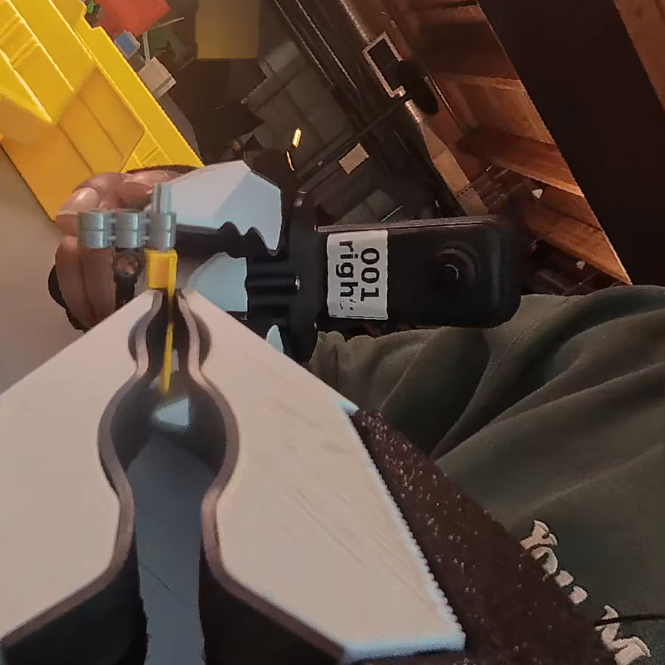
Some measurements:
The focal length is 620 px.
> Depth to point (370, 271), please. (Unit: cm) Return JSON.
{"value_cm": 29.0}
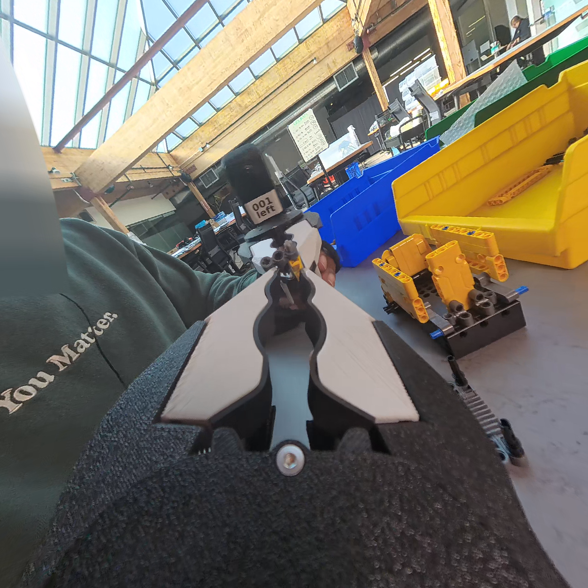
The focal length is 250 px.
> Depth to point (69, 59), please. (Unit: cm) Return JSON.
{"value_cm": 404.2}
